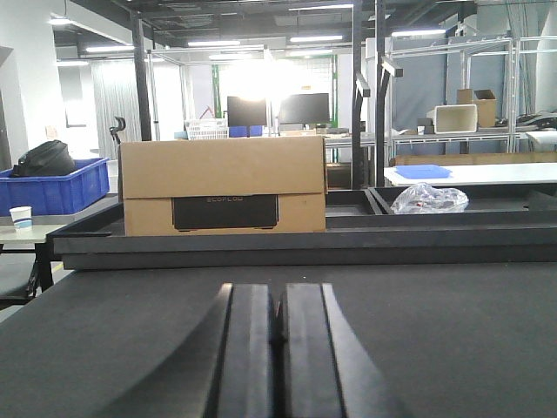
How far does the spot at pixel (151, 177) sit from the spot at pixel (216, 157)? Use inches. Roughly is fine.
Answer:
6 inches
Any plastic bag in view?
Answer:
yes
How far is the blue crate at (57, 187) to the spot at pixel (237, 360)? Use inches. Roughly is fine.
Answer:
70 inches
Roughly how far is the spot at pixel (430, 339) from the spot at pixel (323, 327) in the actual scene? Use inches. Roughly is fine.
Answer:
26 inches
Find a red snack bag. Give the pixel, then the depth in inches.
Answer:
I don't see the red snack bag anywhere in the frame.
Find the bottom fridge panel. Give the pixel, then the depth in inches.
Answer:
I don't see any bottom fridge panel in this image.
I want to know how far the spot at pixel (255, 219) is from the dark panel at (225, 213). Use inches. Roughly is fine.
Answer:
3 inches
